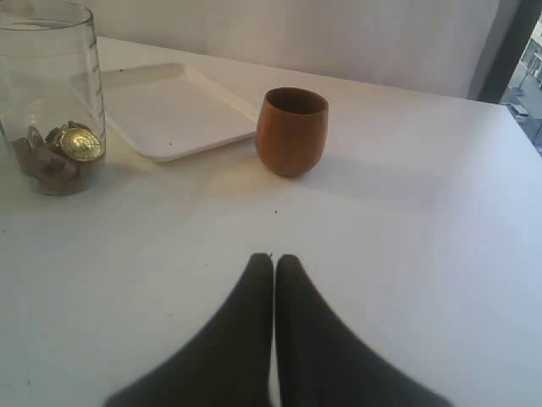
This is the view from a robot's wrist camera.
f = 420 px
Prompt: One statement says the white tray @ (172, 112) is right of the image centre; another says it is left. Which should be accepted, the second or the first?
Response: the second

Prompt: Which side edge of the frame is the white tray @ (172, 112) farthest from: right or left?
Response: right

